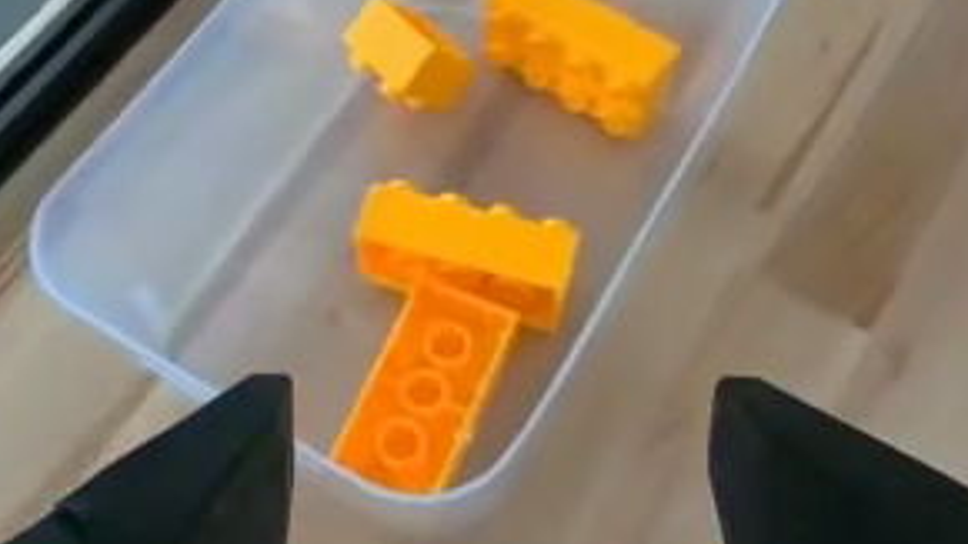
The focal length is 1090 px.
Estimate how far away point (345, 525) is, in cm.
31.8
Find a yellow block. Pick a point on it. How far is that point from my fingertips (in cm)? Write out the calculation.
Where the fingertips would meet: at (522, 433), depth ≈ 11.0 cm
Yellow block: at (402, 51), depth ≈ 35.9 cm
Ahead = object depth − fingertip depth = 35.9 − 11.0 = 24.9 cm
Right of the fingertips ≈ -1.7 cm
Down from the fingertips ≈ -8.3 cm
Total distance = √(ahead² + right² + down²) = √(24.9² + (-1.7)² + (-8.3)²) = 26.3 cm
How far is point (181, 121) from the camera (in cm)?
38.5
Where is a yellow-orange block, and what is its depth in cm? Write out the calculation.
Position in the image: (438, 365)
Edges: (382, 486), (472, 297)
Size in the image = √((472 − 382)² + (486 − 297)²) = 209 px
Physical size ≈ 6.1 cm
Distance from the camera = focal length × physical size / size in the image = 1090 × 6.1 / 209 = 31.8 cm
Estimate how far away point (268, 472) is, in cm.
8.9
